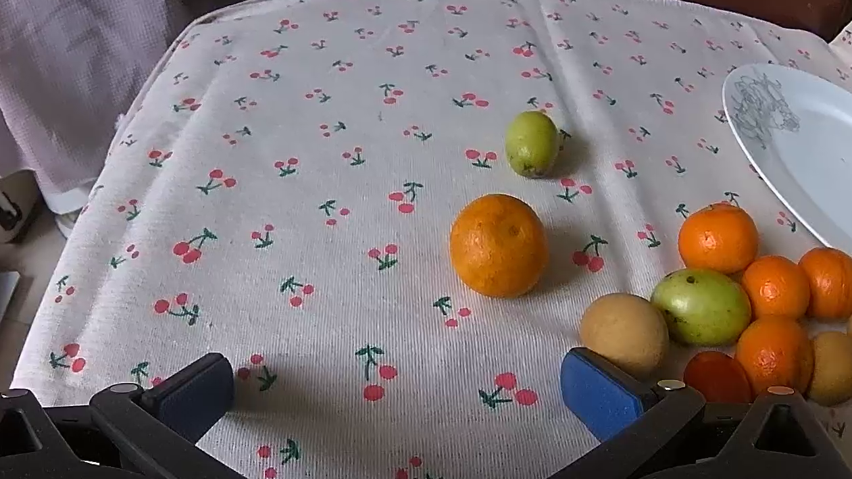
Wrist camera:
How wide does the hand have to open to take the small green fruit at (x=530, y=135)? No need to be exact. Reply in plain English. Width-wise, the small green fruit at (x=530, y=135) comes in at 2 cm.
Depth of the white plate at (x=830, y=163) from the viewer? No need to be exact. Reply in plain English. The scene depth at the white plate at (x=830, y=163) is 22 cm.
